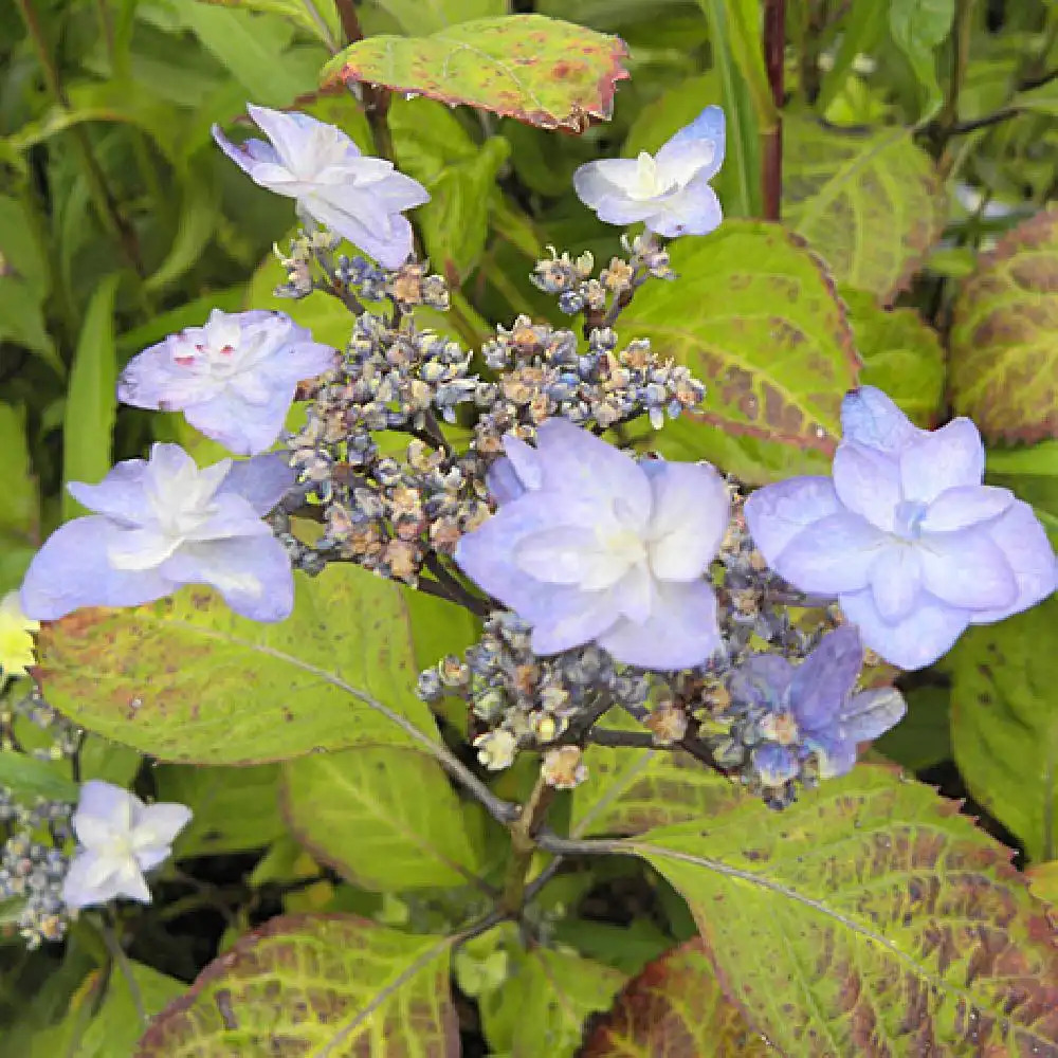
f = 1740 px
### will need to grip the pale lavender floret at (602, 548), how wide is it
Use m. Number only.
0.035

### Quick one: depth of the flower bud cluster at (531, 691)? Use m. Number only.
0.263

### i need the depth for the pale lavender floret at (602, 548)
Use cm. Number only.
23.8

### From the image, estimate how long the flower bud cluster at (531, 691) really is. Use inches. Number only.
1.4

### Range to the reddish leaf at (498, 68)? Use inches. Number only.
12.2

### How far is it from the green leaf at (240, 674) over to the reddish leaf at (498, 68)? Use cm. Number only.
12.7

